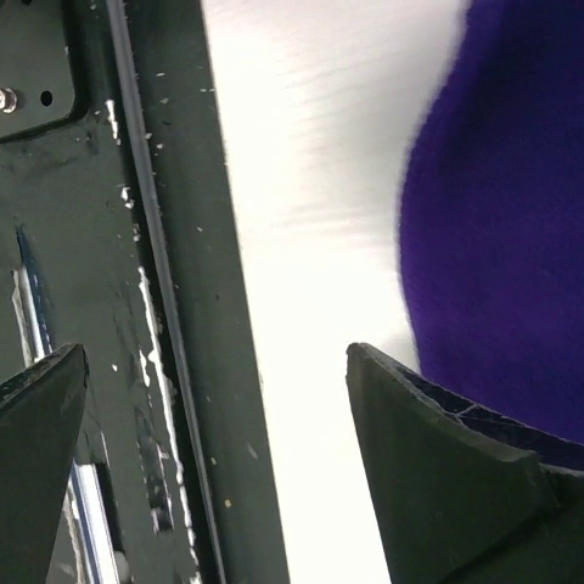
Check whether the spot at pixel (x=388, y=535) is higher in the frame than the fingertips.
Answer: No.
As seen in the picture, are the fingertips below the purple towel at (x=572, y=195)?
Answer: Yes.
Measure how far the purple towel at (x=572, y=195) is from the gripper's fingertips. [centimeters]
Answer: 11.6 centimeters away.
